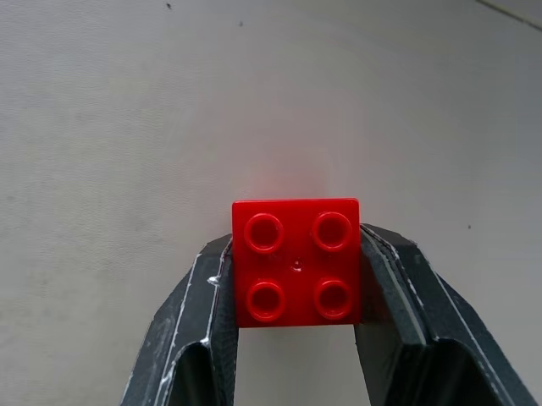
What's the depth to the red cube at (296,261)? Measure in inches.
3.3 inches
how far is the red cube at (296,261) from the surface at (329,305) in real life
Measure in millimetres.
13 millimetres
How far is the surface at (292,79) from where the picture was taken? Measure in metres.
0.111 metres
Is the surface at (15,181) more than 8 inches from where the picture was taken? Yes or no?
no
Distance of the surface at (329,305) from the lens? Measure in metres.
0.082 metres
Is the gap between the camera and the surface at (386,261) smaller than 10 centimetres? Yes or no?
yes
